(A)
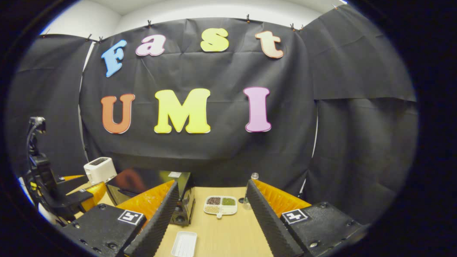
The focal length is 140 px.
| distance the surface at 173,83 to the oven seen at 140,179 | 63.8 cm. |
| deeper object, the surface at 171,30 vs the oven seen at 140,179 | The surface at 171,30. |
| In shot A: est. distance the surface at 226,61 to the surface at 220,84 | 18.4 cm. |
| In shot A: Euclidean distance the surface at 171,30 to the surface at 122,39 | 43.3 cm. |
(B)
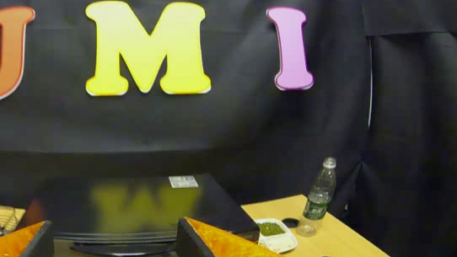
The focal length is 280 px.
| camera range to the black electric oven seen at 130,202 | 36.5 cm. |
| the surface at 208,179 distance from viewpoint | 48.6 cm. |
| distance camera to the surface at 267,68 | 78.8 cm. |
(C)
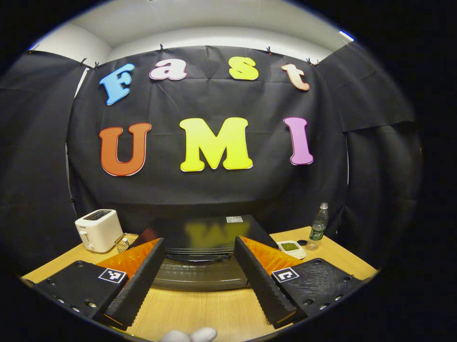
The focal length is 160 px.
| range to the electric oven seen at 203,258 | 23.4 cm. |
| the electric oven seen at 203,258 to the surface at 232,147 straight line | 56.5 cm. |
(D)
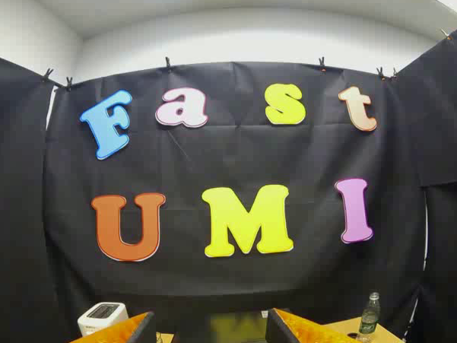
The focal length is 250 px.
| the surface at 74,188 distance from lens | 87.1 cm. |
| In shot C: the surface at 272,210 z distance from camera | 71.6 cm. |
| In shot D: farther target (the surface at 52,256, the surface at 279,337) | The surface at 52,256. |
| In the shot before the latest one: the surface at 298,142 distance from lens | 73.8 cm. |
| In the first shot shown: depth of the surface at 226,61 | 77.7 cm. |
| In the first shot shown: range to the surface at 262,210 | 9.5 cm. |
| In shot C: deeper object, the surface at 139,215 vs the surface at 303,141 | The surface at 303,141. |
